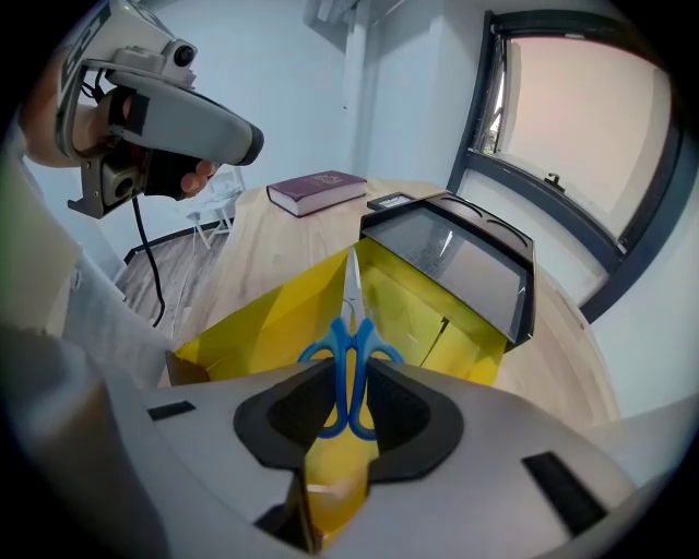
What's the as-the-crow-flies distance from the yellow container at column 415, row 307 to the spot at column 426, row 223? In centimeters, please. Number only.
12.4
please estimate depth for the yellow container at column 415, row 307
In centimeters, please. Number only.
19.3
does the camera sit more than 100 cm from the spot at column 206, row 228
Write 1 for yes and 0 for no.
1
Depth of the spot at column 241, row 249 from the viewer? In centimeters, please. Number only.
25.9
